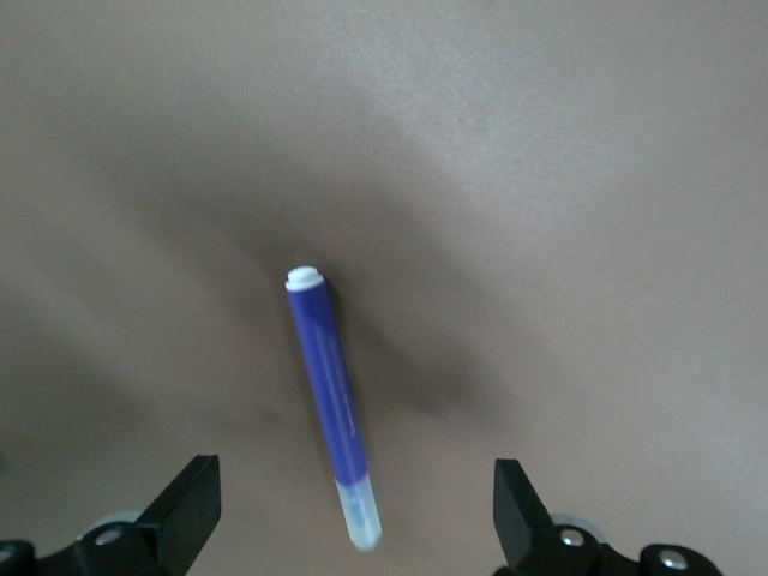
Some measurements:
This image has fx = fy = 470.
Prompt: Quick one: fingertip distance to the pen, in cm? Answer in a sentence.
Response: I'd put it at 4.0 centimetres.

